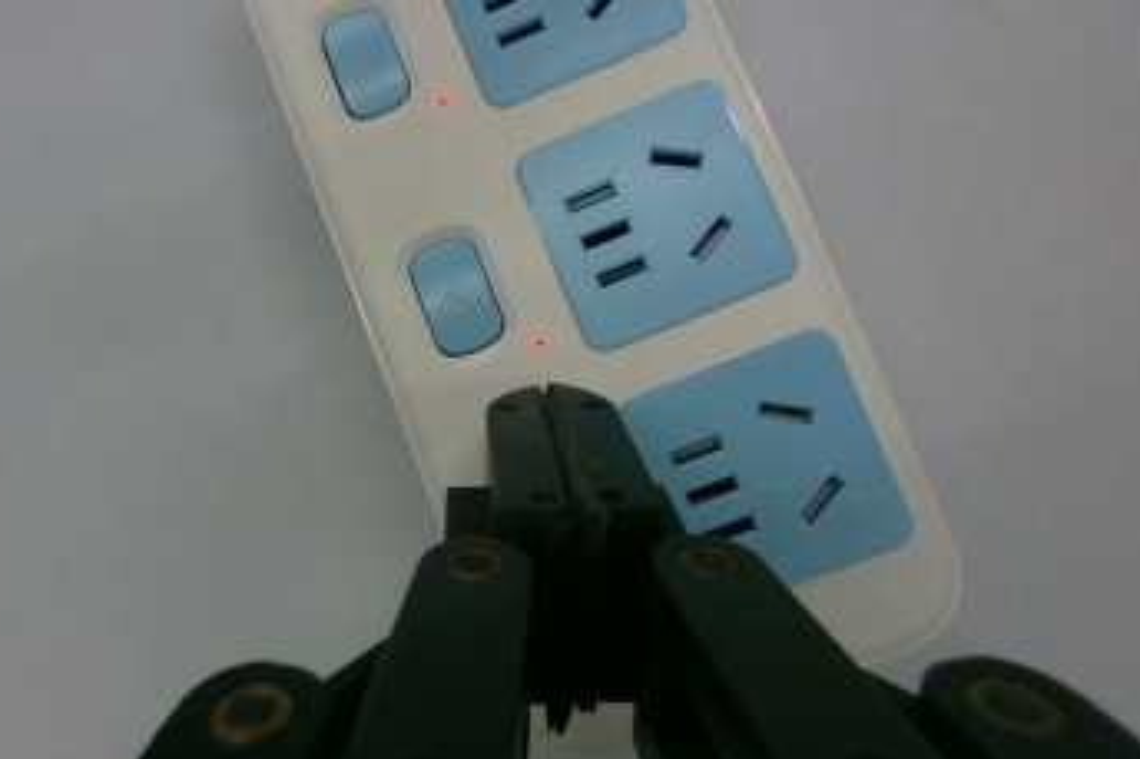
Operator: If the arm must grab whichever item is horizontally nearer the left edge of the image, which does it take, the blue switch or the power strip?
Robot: the blue switch
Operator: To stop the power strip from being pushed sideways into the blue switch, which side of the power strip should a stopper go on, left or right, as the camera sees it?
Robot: left
